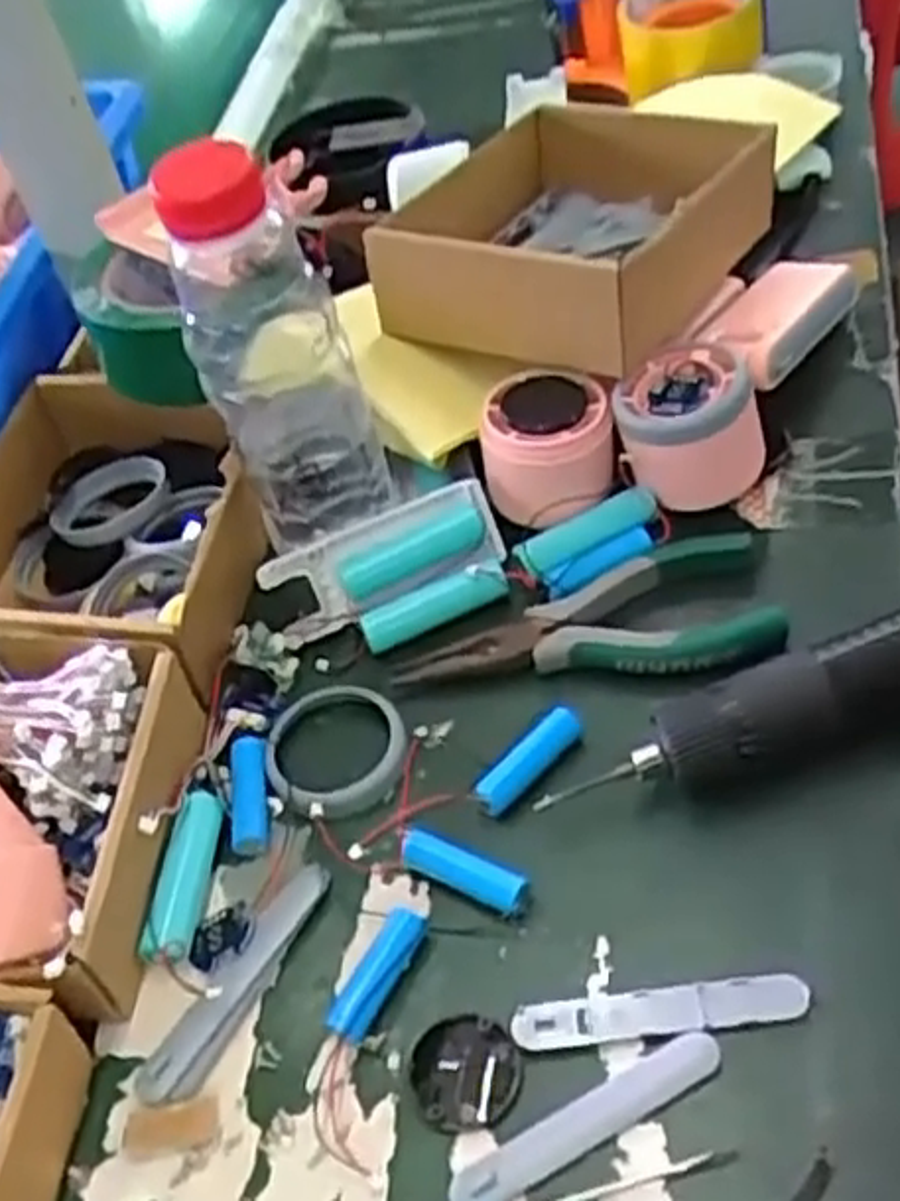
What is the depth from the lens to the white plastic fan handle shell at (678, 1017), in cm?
40.7
